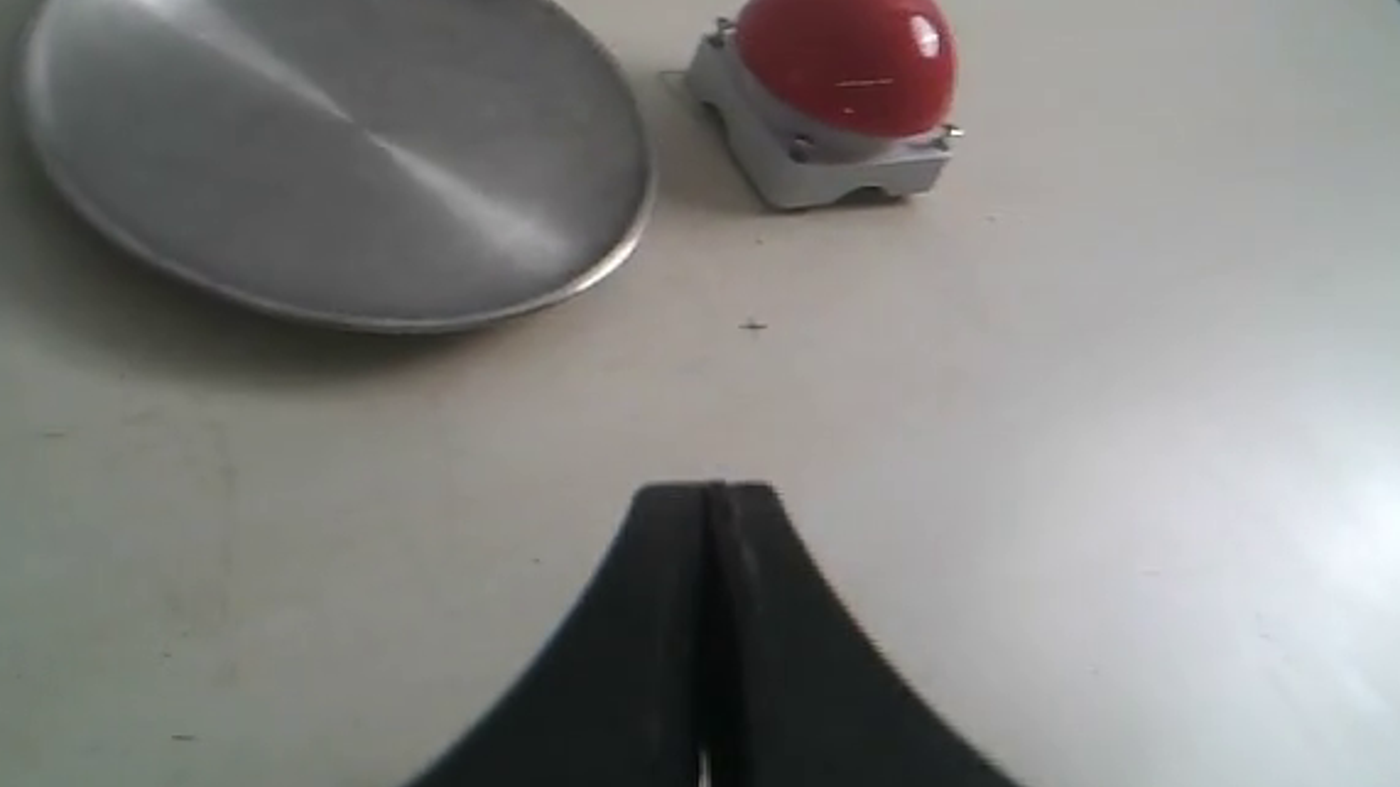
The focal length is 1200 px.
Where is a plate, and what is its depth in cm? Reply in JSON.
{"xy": [327, 121], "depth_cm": 37.5}
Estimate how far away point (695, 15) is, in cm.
50.3
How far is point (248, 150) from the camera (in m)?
0.35
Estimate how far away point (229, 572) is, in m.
0.27
